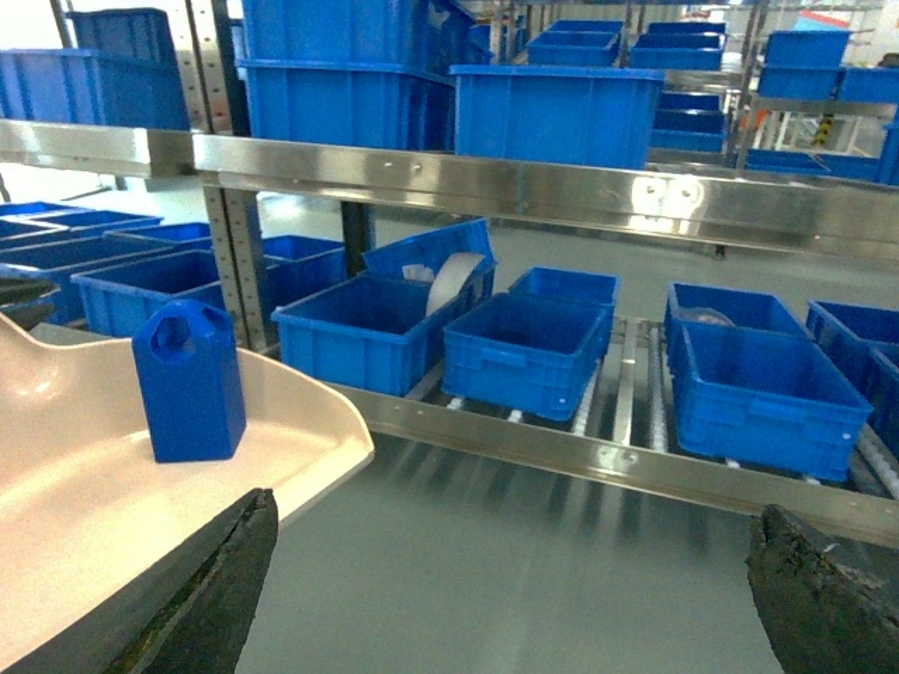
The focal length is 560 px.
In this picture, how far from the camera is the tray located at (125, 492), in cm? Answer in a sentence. It's 30.2 centimeters away.
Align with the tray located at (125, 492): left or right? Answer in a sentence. That's left.
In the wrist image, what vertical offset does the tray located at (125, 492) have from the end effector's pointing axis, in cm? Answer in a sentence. I'd say 14.8 centimeters down.
